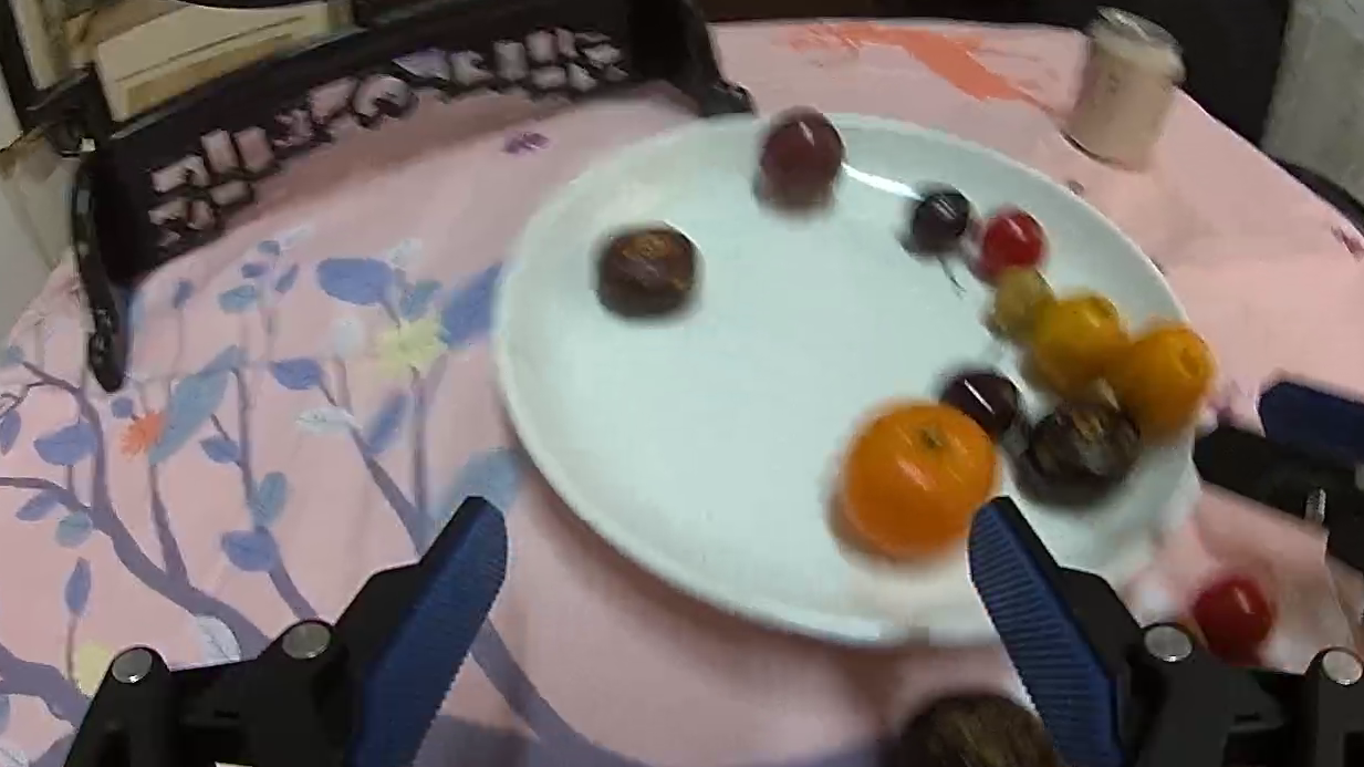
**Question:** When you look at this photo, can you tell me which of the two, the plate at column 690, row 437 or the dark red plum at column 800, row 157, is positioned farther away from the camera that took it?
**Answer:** the dark red plum

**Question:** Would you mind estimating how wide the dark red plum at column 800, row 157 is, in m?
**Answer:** about 0.038 m

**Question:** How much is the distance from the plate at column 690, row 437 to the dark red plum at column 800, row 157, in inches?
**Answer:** about 5.5 in

